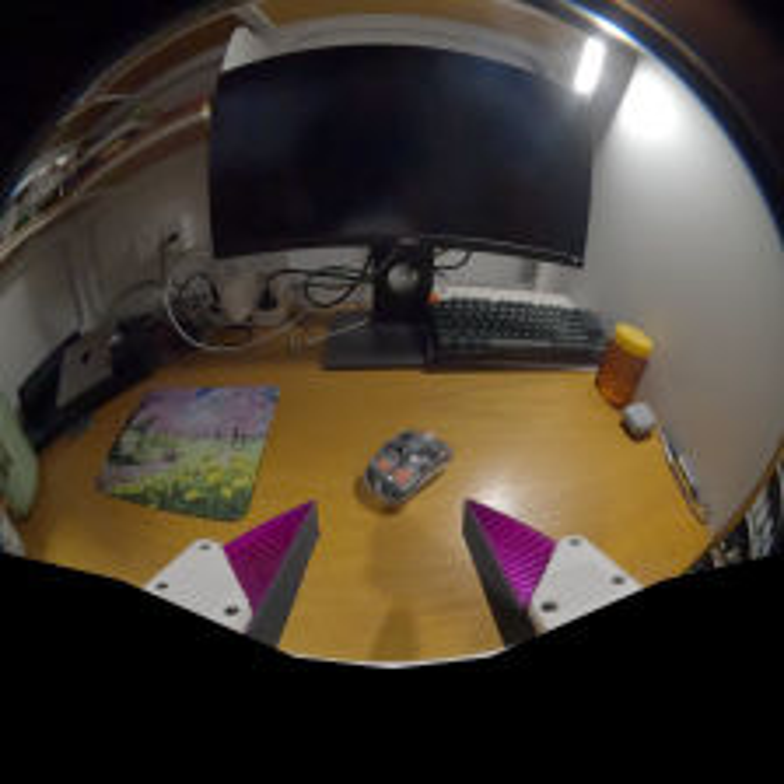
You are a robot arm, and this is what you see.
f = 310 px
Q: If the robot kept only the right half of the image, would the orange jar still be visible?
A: Yes
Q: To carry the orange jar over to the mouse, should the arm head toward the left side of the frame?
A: Yes
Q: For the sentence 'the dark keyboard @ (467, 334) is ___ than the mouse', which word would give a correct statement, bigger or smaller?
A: Bigger
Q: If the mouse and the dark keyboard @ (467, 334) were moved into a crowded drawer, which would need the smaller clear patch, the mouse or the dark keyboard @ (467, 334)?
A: The mouse
